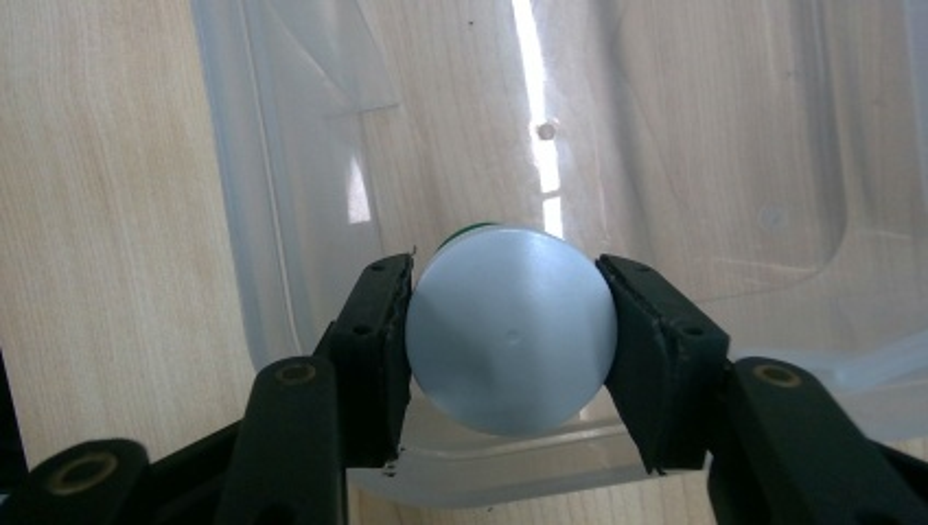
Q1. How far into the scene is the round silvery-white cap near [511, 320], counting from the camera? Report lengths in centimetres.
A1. Roughly 8.7 cm

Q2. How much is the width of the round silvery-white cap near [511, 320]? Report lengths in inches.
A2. Roughly 1.5 in

